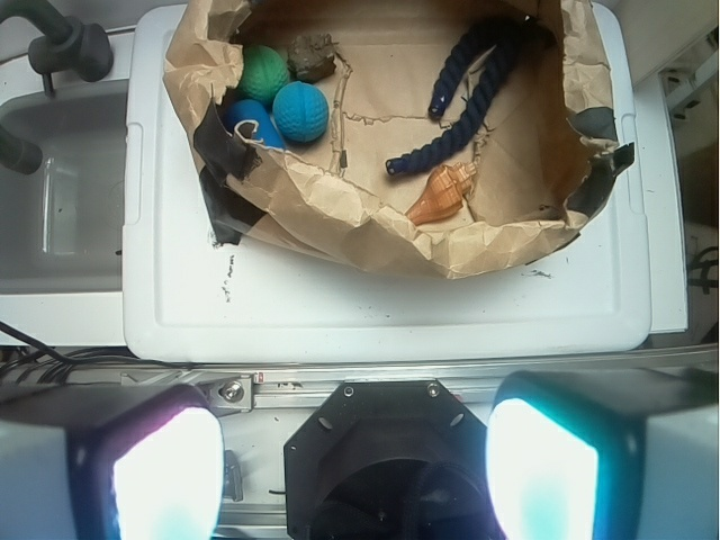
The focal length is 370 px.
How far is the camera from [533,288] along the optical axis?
0.871ft

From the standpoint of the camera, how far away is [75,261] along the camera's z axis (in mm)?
293

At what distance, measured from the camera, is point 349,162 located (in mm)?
279

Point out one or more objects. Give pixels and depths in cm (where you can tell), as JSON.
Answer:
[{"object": "rope", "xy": [476, 98]}, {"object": "shell", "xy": [443, 192], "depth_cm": 25.9}]

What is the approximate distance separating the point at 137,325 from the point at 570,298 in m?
0.318

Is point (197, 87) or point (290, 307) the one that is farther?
point (290, 307)

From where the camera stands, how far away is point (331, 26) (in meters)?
0.281

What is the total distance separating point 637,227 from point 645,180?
0.128 feet

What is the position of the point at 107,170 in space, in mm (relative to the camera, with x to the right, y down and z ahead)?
(-193, -87, 295)

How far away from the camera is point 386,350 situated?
0.861 ft

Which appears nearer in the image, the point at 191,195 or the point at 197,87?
the point at 197,87

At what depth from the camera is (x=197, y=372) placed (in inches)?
10.51

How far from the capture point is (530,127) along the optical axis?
0.894ft

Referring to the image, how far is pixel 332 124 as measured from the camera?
0.922 feet

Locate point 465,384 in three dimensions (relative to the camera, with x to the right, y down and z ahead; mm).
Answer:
(88, 78, 264)

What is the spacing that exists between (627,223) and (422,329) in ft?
0.583

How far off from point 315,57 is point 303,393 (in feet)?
0.794
